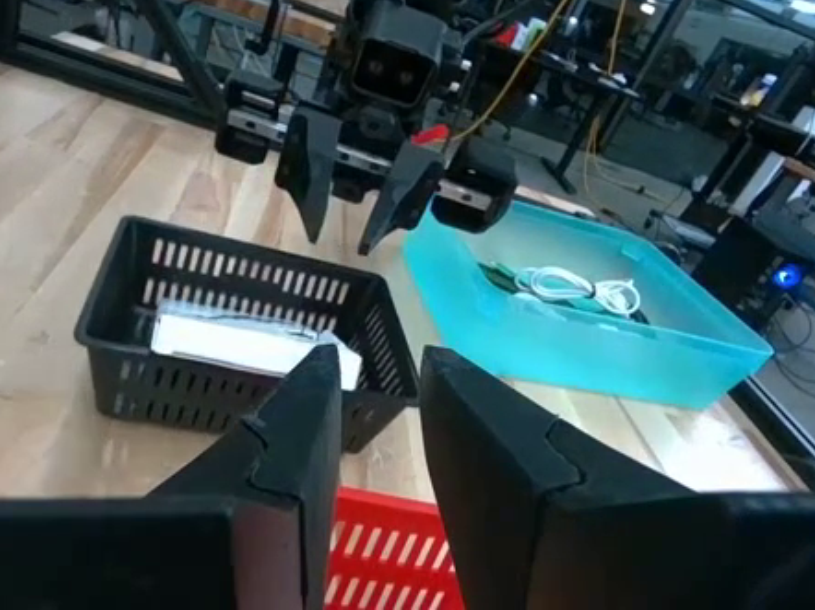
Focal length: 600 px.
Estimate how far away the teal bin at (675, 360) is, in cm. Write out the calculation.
Actual size ≈ 27.9 cm
Edge pixels: (406, 263), (771, 354)
Size in the image = √((771 - 406)² + (354 - 263)²) = 376 px
Distance from the camera = focal length · actual size / size in the image = 600 · 27.9 / 376 = 44.5 cm
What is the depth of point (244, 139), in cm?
37.7
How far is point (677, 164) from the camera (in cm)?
434.3
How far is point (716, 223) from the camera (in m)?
3.733
